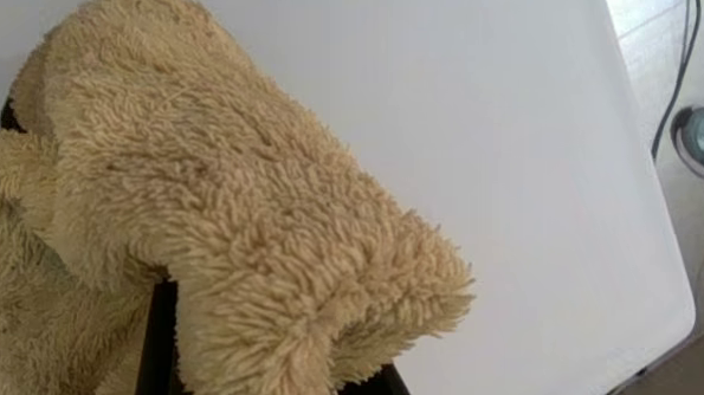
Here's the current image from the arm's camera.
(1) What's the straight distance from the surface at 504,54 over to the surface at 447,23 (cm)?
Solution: About 3.0 centimetres.
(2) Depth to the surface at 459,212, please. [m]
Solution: About 0.347 metres.
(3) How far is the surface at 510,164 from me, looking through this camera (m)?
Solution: About 0.356 metres.
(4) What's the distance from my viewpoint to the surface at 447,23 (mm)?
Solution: About 335 millimetres.
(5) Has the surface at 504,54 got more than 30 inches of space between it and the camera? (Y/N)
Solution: N.
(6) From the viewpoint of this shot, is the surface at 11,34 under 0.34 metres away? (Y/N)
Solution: Y.
